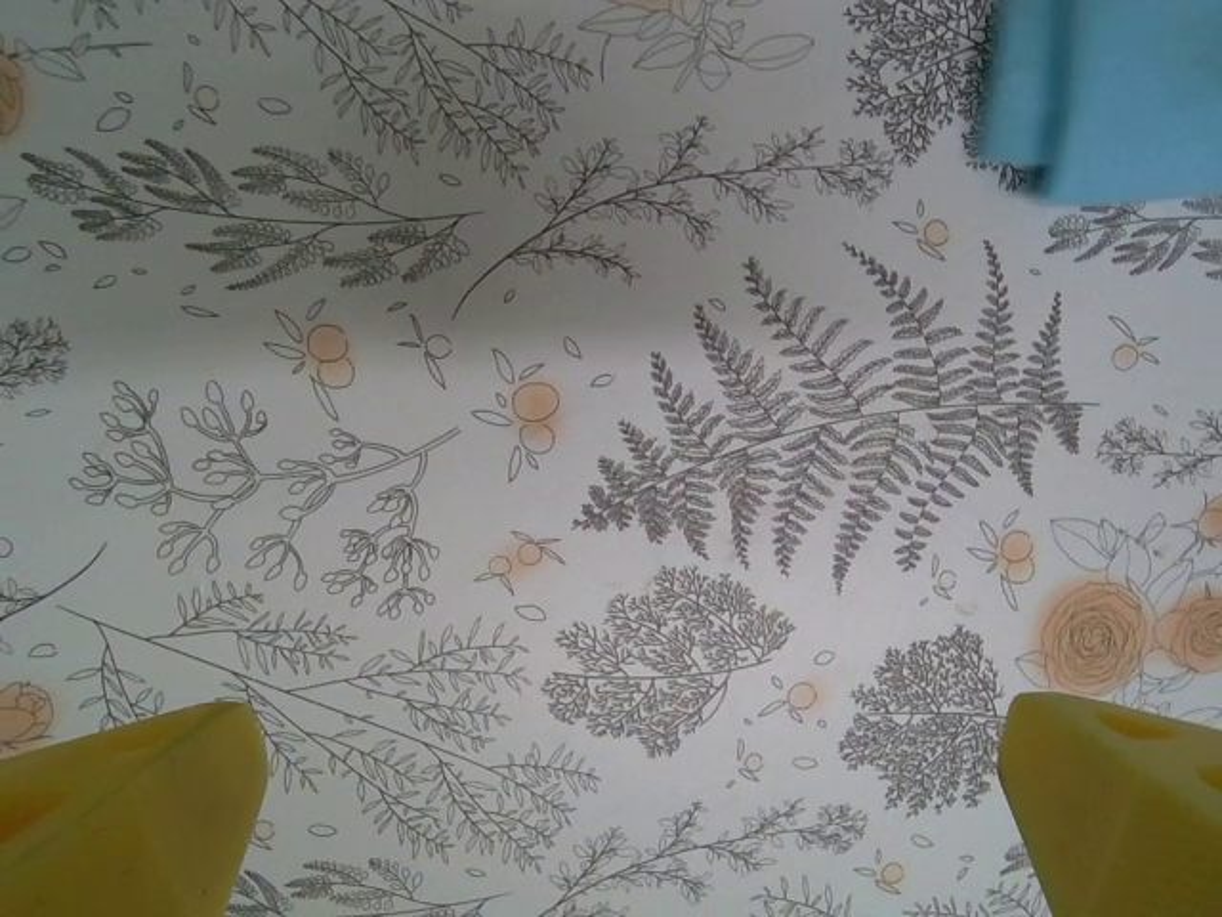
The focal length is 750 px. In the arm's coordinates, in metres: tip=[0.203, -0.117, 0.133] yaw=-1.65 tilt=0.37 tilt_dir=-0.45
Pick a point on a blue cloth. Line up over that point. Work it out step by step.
Blue cloth: at (1104, 86)
Going straight down, the gripper lands at: (568, 536)
Error right in the image ≈ 0.155 m
Error up in the image ≈ 0.125 m
Image right, in the arm's axes = (cos(yaw), sin(yaw)) = (cos(-1.65), sin(-1.65)) = (-0.079, -0.997)
Image up, in the arm's axes = (-sin(yaw), cos(yaw)) = (0.997, -0.079)
Move = error right × image right + error up × image up = 0.155 × (-0.079, -0.997) + 0.125 × (0.997, -0.079) = (0.112, -0.164) m
Goal = tip + move = (0.203, -0.117) + (0.112, -0.164) = (0.315, -0.281) m
Distance to move = √(0.112² + (-0.164)²) = 0.199 m
Lined up before the move (within 0.02 m)? 0.199 ≥ 0.02, so no
